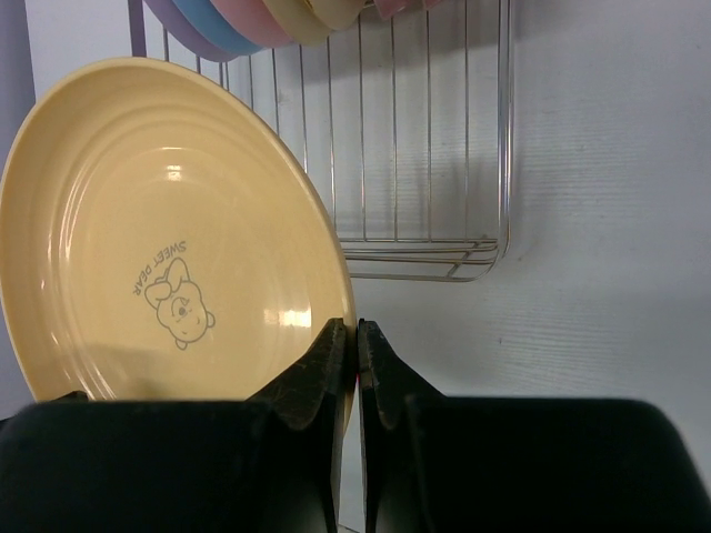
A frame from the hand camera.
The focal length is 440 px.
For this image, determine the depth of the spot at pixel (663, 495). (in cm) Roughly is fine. 3 centimetres
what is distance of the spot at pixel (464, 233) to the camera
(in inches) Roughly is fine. 14 inches
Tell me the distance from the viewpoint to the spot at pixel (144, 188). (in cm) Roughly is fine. 19 centimetres
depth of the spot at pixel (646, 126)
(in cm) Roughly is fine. 29 centimetres
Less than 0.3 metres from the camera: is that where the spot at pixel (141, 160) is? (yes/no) Yes
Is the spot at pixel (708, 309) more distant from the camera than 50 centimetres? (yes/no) No
